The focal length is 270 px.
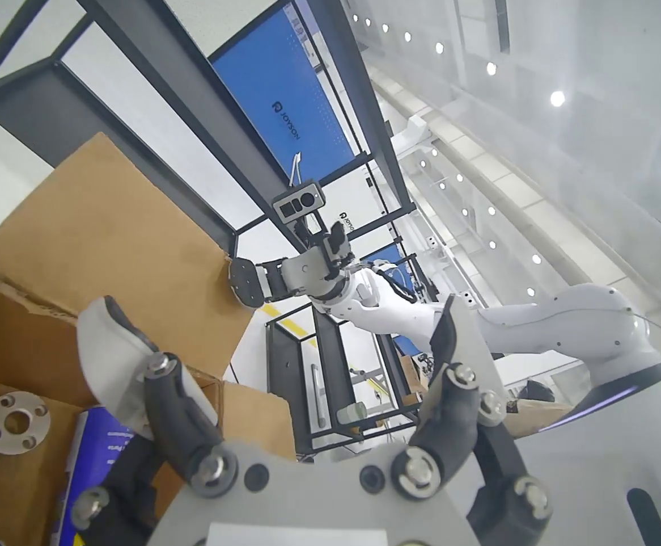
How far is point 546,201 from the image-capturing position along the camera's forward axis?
4695 mm

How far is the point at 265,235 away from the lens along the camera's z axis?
8.552 ft

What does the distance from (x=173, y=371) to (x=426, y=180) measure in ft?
21.842

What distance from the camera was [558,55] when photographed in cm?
359.1

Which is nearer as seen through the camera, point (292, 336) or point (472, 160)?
point (292, 336)

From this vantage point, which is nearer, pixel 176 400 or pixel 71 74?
pixel 176 400

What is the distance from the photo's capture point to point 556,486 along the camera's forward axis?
0.301 metres

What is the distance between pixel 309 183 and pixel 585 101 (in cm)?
532.5

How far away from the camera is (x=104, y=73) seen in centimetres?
151.8

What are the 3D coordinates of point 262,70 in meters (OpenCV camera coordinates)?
(-0.559, -1.676, 2.235)

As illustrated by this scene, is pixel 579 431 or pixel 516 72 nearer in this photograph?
pixel 579 431

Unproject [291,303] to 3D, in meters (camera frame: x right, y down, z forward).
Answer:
(-0.338, 0.264, 2.347)

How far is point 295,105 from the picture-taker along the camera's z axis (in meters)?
2.467

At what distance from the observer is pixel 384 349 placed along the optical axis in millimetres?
1438

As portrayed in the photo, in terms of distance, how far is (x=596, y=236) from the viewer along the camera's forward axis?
4210 mm

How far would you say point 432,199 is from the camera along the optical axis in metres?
5.872

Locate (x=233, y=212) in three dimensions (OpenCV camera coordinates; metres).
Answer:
(-0.828, -0.515, 2.291)

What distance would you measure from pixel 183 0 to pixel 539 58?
4.653 meters

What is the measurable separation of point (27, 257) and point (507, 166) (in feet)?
20.751

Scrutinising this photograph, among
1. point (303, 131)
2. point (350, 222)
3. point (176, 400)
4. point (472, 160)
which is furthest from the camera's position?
point (472, 160)

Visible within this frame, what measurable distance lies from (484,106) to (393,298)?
6.019 m

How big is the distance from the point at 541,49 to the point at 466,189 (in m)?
2.326

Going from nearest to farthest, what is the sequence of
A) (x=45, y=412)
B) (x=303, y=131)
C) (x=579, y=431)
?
(x=45, y=412), (x=579, y=431), (x=303, y=131)
